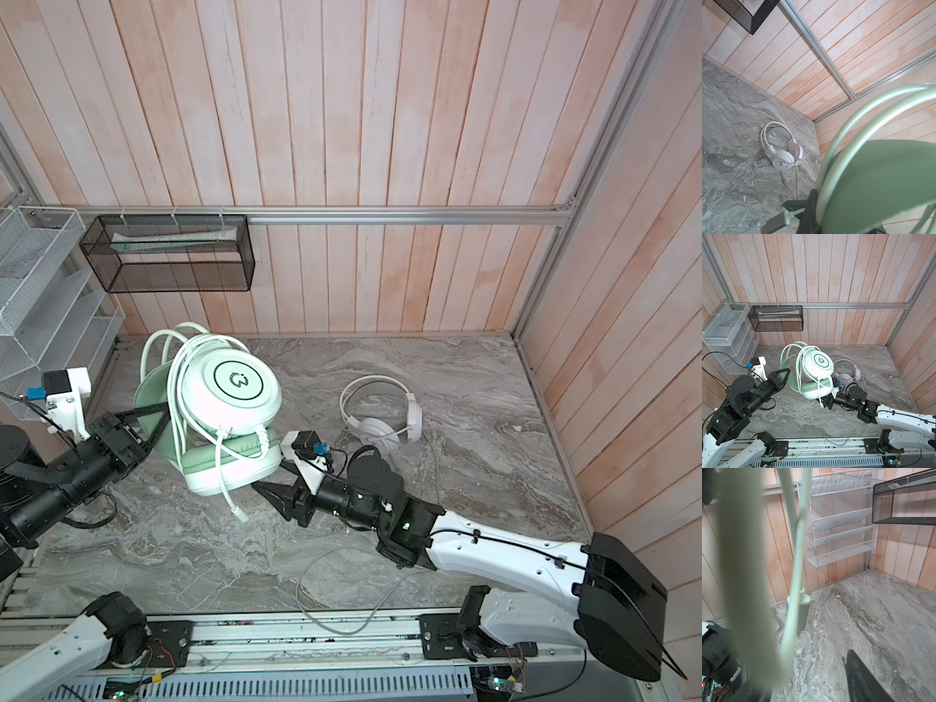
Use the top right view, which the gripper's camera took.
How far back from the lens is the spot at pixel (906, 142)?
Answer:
8.2 cm
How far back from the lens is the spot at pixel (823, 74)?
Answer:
79.3 cm
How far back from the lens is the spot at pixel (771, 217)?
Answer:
47.6 cm
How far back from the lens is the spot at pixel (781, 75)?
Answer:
72.8 cm
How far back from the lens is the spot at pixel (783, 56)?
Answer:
64.8 cm
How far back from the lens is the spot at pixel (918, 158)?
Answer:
6.8 cm
